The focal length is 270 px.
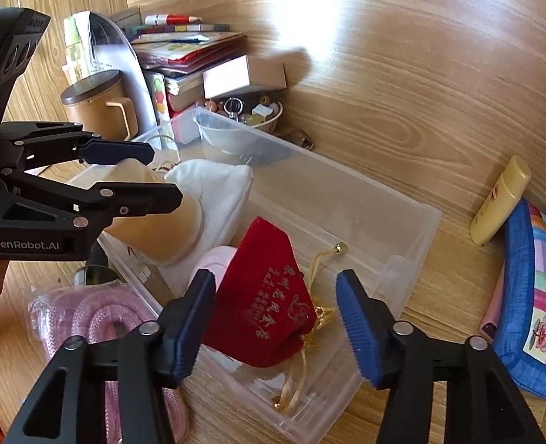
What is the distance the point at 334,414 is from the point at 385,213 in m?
0.15

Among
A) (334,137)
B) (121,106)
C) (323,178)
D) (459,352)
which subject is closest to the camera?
(459,352)

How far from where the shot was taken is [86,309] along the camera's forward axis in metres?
0.13

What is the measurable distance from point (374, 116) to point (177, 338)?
28.9cm

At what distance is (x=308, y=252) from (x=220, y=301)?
121mm

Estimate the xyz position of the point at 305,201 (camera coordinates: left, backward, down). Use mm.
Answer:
(-30, -246, -19)

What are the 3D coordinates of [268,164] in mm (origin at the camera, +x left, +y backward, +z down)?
(4, -247, -53)

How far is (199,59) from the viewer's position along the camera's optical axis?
26.1 cm

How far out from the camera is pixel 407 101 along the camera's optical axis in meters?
0.24

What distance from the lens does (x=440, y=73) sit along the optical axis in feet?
0.65

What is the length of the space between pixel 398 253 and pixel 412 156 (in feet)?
0.44

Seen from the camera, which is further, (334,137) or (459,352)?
(334,137)

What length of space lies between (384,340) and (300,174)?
0.563ft

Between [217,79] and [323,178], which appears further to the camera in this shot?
[217,79]

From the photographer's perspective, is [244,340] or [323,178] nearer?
[244,340]

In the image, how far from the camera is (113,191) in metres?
0.12

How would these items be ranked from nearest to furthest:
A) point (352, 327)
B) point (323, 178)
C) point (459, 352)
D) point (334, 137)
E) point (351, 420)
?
point (459, 352) < point (352, 327) < point (351, 420) < point (323, 178) < point (334, 137)

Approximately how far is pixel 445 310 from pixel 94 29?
465 millimetres

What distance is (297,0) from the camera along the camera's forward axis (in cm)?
22.4

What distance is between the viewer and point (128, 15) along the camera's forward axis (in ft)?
1.02

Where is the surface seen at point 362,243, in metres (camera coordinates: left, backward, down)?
(-0.079, -0.228, 0.019)

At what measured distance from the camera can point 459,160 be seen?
0.786 feet

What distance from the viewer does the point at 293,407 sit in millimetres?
149
